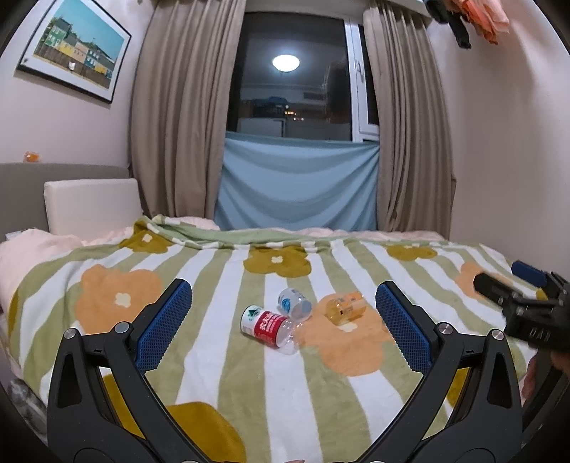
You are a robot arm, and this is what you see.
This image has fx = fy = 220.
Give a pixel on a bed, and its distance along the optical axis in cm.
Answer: (356, 392), 25.5 centimetres
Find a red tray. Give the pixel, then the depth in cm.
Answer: No red tray in view.
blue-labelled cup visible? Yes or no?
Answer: Yes.
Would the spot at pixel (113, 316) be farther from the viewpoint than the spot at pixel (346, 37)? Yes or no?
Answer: No.
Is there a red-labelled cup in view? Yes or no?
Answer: Yes.
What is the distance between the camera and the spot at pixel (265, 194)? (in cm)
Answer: About 138.6 centimetres.
